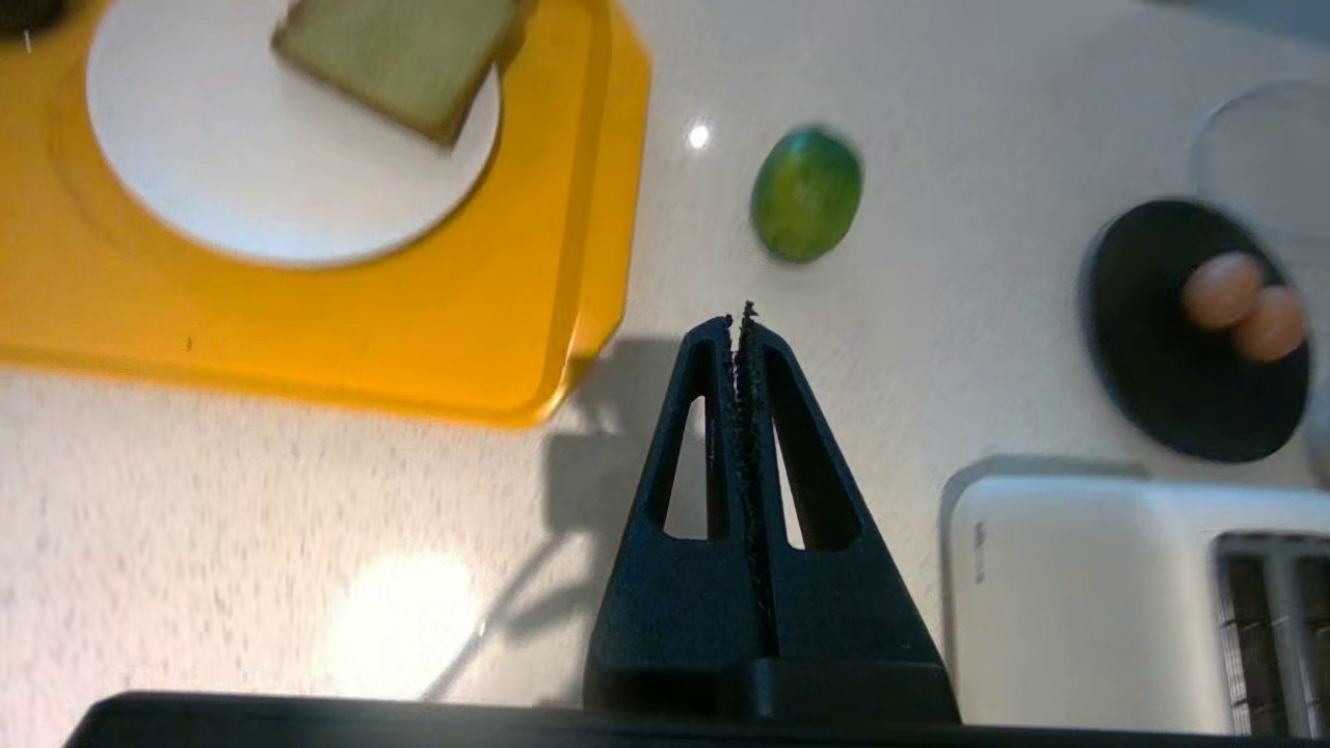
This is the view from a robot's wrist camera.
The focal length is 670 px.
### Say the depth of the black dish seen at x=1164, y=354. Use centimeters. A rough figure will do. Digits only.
46

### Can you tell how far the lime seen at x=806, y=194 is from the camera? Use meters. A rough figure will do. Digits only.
0.37

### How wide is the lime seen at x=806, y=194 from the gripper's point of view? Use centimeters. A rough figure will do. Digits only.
6

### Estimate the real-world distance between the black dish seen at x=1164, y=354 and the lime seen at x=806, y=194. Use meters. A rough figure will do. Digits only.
0.29

